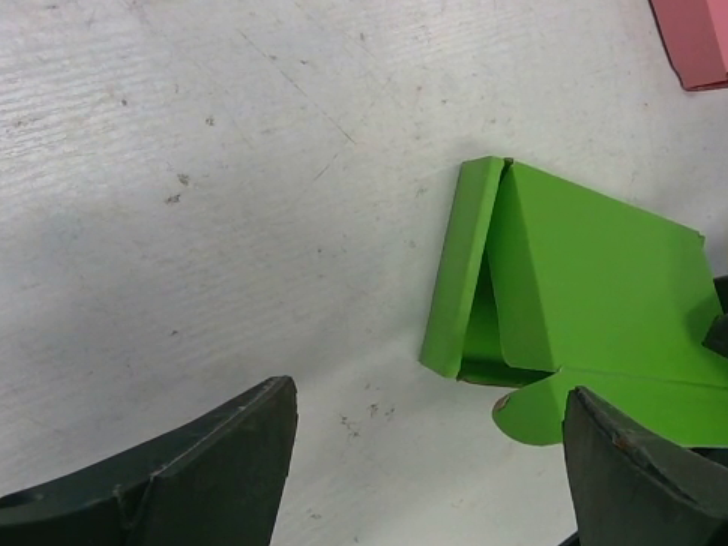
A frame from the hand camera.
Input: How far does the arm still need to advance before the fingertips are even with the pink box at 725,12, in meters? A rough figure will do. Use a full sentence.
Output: The forward distance from the fingertips along the gripper's pointing direction to the pink box at 725,12 is 0.19 m.
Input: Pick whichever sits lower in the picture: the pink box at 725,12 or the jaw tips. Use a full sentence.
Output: In the picture, the jaw tips appear lower than the pink box at 725,12.
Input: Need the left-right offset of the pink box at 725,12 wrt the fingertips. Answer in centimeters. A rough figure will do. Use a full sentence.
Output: The left/right displacement of the pink box at 725,12 relative to the tool tip is 13 cm to the right.
